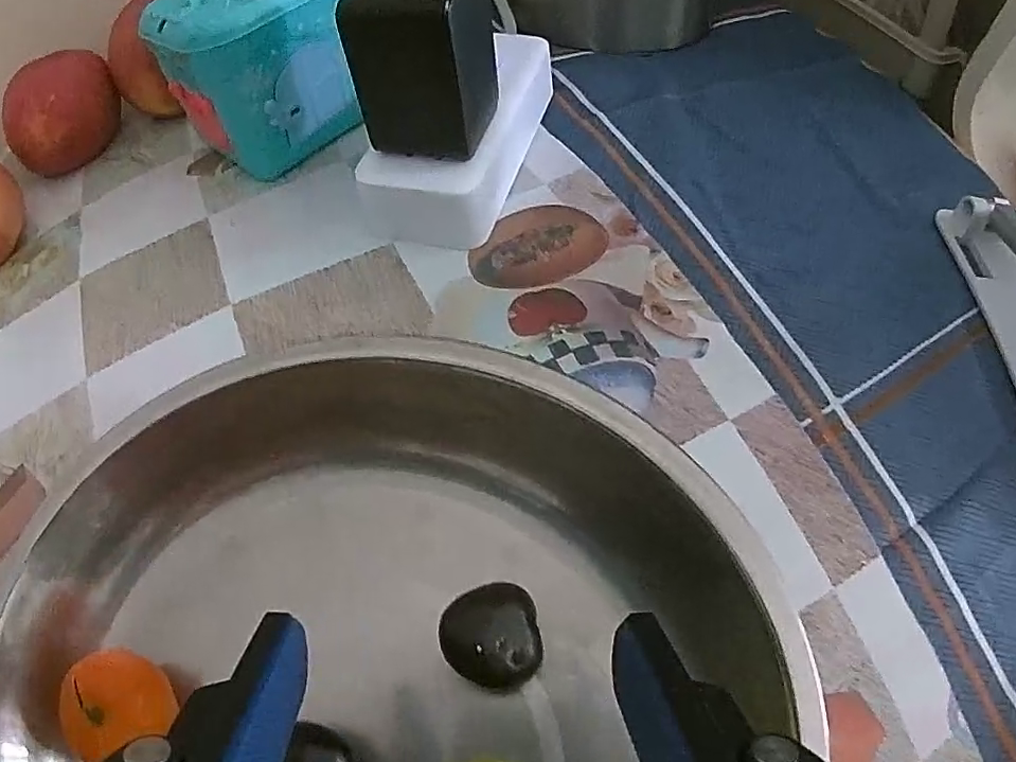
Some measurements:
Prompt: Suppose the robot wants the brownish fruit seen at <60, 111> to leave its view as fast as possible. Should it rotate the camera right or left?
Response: Right

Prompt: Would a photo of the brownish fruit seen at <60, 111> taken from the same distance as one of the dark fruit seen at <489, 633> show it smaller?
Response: No

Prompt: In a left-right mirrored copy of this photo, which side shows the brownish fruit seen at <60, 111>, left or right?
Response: Right

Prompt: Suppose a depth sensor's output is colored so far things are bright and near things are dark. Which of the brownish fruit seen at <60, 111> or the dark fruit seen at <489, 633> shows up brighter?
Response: The brownish fruit

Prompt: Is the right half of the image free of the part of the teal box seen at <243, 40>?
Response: Yes

